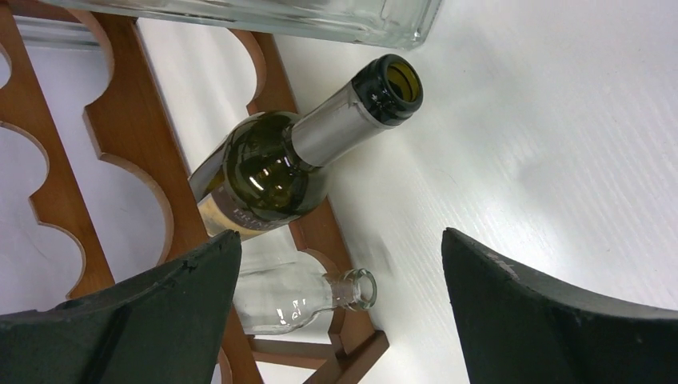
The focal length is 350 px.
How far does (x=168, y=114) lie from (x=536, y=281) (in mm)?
444

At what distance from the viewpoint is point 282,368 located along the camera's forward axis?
1.307 feet

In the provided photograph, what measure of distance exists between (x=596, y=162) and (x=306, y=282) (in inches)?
8.26

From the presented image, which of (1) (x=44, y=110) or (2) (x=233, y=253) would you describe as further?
(1) (x=44, y=110)

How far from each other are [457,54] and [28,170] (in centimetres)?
50.8

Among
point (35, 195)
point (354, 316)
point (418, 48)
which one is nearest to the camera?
point (418, 48)

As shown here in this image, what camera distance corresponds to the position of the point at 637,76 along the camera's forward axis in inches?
6.26

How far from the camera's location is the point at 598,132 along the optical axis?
173 millimetres

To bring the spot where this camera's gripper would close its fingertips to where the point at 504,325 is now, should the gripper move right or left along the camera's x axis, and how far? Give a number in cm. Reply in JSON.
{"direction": "right", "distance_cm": 4.4}

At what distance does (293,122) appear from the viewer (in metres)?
0.20

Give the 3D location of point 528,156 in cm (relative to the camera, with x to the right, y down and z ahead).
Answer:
(10.4, -2.1, 19.5)

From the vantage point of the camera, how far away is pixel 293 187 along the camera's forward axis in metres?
0.21

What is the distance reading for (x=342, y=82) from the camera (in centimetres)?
25.9

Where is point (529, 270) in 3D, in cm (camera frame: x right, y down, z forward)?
(5.3, 2.2, 9.7)

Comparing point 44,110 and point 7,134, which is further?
point 7,134

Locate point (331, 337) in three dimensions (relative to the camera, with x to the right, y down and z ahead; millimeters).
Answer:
(-11, 115, 275)

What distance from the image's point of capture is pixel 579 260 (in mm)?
191

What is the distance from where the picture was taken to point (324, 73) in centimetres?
26.7

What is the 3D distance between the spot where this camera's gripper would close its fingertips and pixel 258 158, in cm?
8.3

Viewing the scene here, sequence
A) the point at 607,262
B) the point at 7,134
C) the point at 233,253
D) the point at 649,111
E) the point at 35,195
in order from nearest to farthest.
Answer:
1. the point at 233,253
2. the point at 649,111
3. the point at 607,262
4. the point at 35,195
5. the point at 7,134

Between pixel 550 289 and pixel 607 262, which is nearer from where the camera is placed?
pixel 550 289

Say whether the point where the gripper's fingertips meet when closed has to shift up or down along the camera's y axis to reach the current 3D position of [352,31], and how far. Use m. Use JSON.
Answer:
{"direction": "up", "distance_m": 0.090}

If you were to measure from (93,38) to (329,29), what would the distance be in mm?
584

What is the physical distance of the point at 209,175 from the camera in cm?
23.0

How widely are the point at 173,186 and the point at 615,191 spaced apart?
0.24 m

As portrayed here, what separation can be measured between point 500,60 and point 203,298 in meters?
0.19

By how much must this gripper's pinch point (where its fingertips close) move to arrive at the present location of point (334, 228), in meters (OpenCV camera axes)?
(-0.006, 0.011, 0.141)
